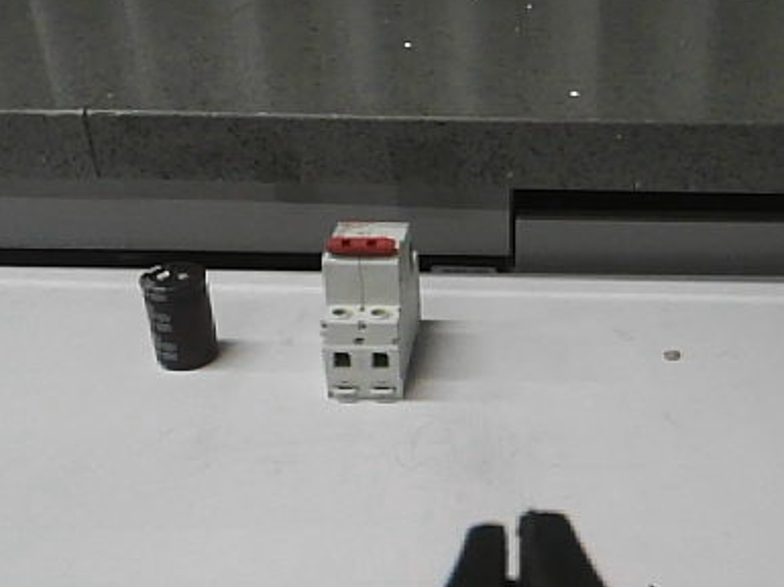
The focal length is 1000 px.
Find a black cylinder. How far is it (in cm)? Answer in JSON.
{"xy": [178, 304], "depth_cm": 47.8}
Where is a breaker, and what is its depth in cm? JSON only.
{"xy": [367, 263], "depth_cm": 45.2}
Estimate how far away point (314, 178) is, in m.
0.552
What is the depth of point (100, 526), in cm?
39.2
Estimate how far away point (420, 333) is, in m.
0.525
